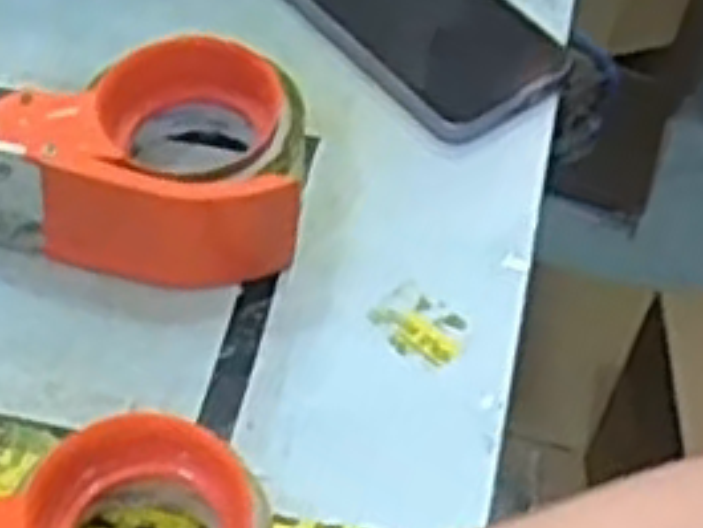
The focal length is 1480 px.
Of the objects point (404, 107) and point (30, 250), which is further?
point (404, 107)

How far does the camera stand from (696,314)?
1.187 metres

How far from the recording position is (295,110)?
0.639m

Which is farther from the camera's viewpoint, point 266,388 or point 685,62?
point 685,62

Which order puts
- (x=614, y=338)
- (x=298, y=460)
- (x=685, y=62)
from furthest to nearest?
(x=685, y=62)
(x=614, y=338)
(x=298, y=460)

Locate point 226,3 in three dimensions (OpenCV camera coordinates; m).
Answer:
(-0.062, -0.128, 0.736)

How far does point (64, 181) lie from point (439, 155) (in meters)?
0.174

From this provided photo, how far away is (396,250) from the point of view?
2.116 ft

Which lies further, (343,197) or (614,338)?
(614,338)

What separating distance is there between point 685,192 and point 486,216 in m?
1.082

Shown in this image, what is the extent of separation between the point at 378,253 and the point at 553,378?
85.9cm

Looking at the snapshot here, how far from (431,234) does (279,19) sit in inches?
5.94

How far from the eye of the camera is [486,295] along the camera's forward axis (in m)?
0.638

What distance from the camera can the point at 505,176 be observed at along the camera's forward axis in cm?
67.6

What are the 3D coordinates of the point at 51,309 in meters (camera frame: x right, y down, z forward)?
(-0.127, 0.019, 0.620)

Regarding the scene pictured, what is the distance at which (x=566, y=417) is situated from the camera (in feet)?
4.836

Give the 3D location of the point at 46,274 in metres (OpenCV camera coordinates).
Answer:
(-0.132, 0.004, 0.633)

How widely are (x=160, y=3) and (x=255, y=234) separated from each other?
166 mm

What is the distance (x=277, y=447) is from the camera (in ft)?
1.932

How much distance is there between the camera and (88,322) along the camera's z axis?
0.614 metres

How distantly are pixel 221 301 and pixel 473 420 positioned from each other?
0.116 m

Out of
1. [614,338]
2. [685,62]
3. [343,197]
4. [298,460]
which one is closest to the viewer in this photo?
[298,460]

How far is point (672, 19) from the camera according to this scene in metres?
1.588
